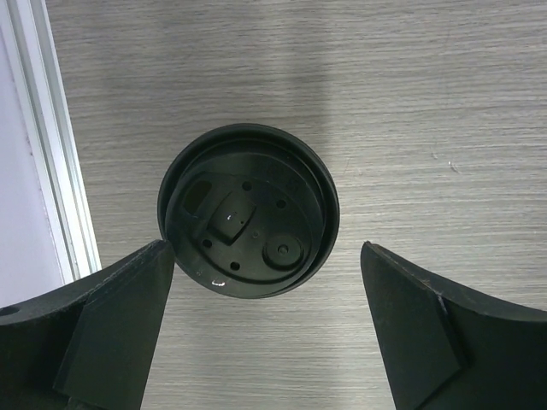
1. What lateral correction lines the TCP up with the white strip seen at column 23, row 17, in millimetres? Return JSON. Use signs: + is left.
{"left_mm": 167}
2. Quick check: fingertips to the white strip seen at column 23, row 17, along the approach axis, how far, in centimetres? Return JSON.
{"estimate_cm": 16.5}
